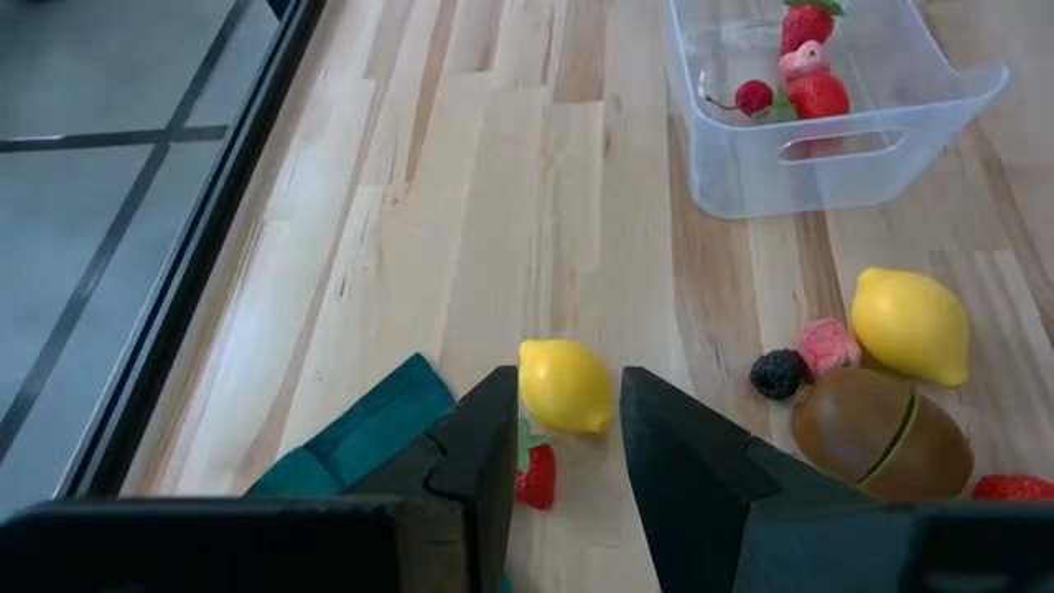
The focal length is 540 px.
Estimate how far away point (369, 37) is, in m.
0.476
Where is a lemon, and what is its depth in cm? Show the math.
Location: (565, 381)
Edge pixels: (565, 340), (565, 430)
Span in pixels = 430 − 340 = 90 px
True span ≈ 4.5 cm
Distance from the camera = focal length × true span / span in pixels = 540 × 4.5 / 90 = 27.0 cm
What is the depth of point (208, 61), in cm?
211.9
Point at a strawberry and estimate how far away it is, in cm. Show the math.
Location: (817, 23)
Edge pixels: (783, 28), (834, 28)
Span in pixels = 834 − 783 = 51 px
True span ≈ 3.2 cm
Distance from the camera = focal length × true span / span in pixels = 540 × 3.2 / 51 = 33.9 cm
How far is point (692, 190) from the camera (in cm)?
32.3
